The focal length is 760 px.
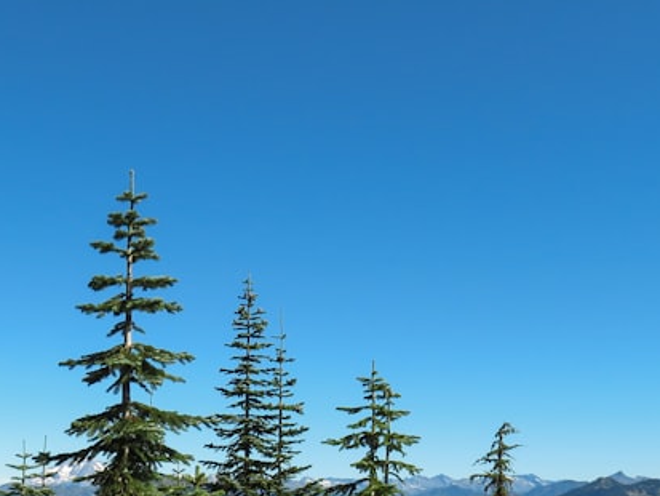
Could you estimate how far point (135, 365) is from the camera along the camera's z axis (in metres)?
17.1

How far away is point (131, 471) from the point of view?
16.9 metres

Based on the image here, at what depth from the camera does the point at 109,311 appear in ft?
56.9

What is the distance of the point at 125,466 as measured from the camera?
1671cm

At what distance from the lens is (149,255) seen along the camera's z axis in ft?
57.6

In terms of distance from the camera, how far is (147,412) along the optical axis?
17.2 meters

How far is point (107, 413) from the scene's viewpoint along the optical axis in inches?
674

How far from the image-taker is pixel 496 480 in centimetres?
2850
